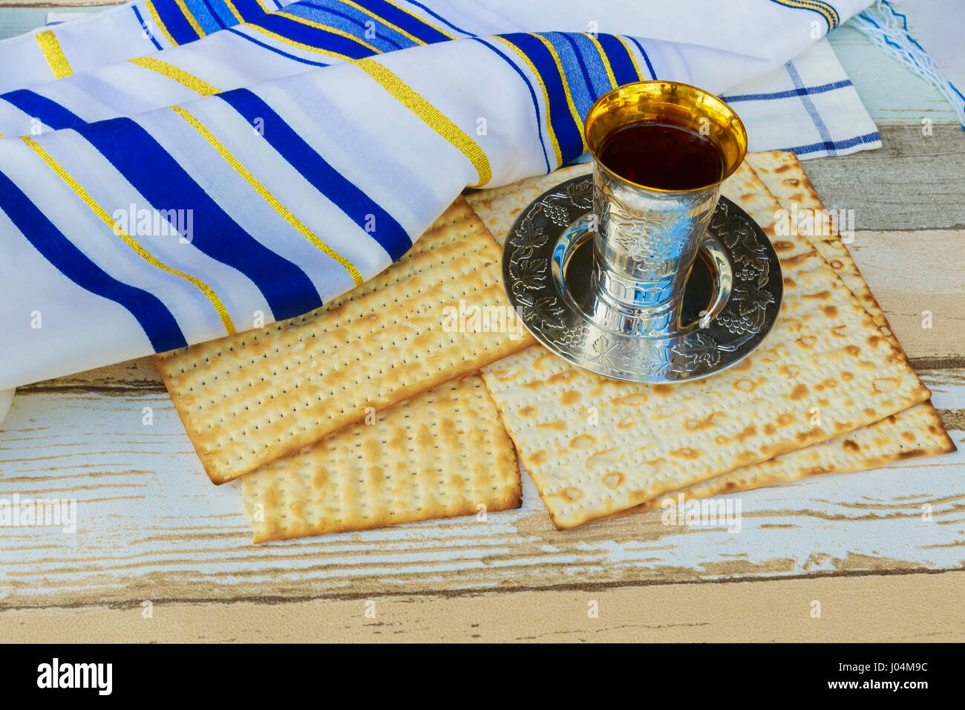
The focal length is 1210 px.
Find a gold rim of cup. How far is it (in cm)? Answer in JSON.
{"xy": [668, 112], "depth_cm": 52.1}
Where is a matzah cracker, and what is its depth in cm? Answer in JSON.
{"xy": [715, 413], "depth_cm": 52.2}
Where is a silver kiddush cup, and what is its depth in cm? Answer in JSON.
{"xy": [652, 214], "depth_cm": 49.3}
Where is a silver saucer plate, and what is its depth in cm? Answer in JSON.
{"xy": [615, 355], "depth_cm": 52.8}
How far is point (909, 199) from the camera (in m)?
0.624
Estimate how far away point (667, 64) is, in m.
0.625
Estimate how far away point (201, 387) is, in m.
0.527
